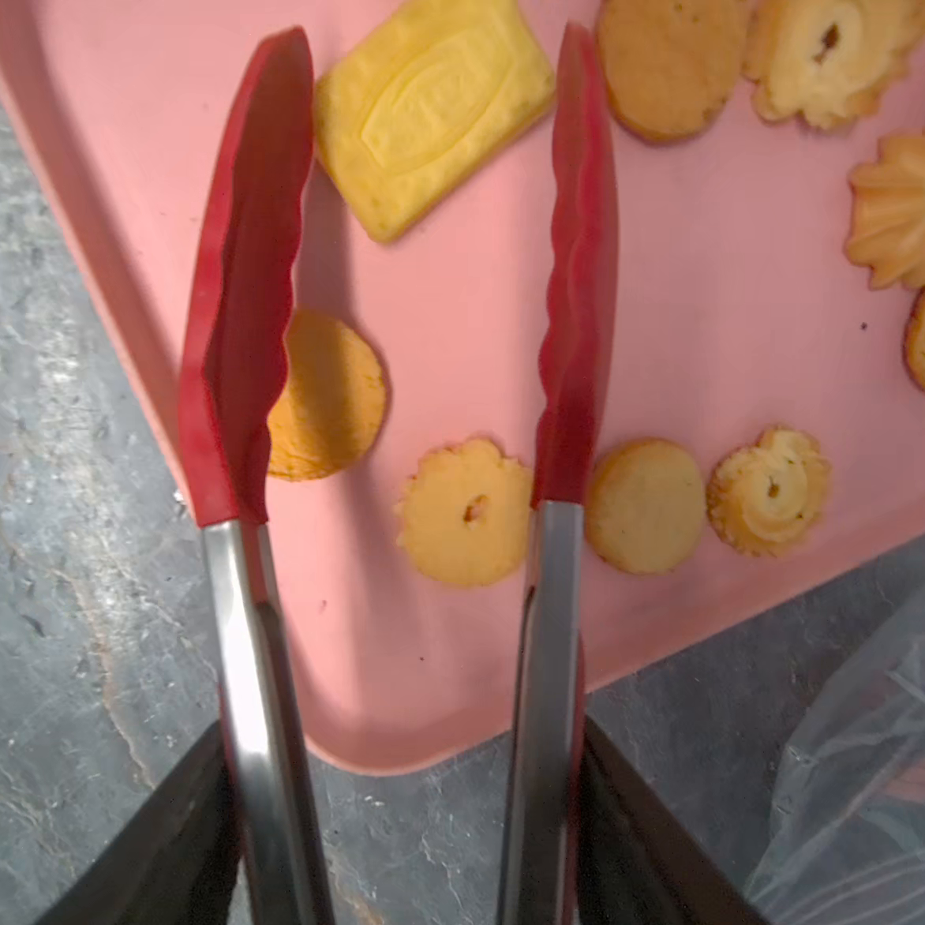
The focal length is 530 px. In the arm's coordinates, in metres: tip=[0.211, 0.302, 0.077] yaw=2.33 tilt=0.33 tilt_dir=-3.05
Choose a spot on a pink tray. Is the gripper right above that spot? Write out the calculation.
Pink tray: at (480, 657)
Going straight down, the gripper lands at: (362, 598)
Error right in the image ~ 0.037 m
Error up in the image ~ -0.022 m
Image right, in the arm's axes = (cos(yaw), sin(yaw)) = (cos(2.33), sin(2.33)) = (-0.688, 0.725)
Image up, in the arm's axes = (-sin(yaw), cos(yaw)) = (-0.725, -0.688)
Move = error right * image right + error up * image up = 0.037 * (-0.688, 0.725) + (-0.022) * (-0.725, -0.688) = (-0.010, 0.042) m
New position = tip + move = (0.211, 0.302) + (-0.010, 0.042) = (0.201, 0.344) m
Length of the move = sqrt((-0.010)**2 + 0.042**2) = 0.043 m
Lined up (within 0.02 m)? 0.043 >= 0.02, so no
